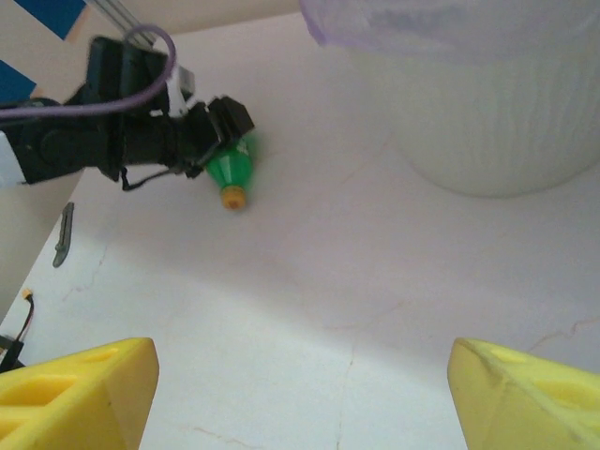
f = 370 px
Prompt: Looking at this photo, what's the depth of the bin @ [487, 131] (metres)? Use a full sentence.
Response: The depth of the bin @ [487, 131] is 0.257 metres.

Prompt: Looking at this photo, what's the depth of point [519, 290] (metres)? Use a full sentence.
Response: The depth of point [519, 290] is 0.318 metres.

Prompt: Looking at this photo, what's the depth of the green bottle @ [230, 172] (metres)? Use a full sentence.
Response: The depth of the green bottle @ [230, 172] is 0.481 metres.

Prompt: Looking at this photo, what's the depth of point [131, 75] (metres)? Use a full sentence.
Response: The depth of point [131, 75] is 0.350 metres.

Prompt: Looking at this photo, what's the depth of point [327, 364] (metres)? Use a full sentence.
Response: The depth of point [327, 364] is 0.370 metres.

Prompt: Looking at this photo, what's the depth of point [462, 322] (metres)? Use a full sentence.
Response: The depth of point [462, 322] is 0.328 metres.

Prompt: Which one is more distant from the lens: point [28, 329] or point [592, 203]? Use a full sentence.
Response: Of the pair point [28, 329] and point [592, 203], the one farther out is point [28, 329].

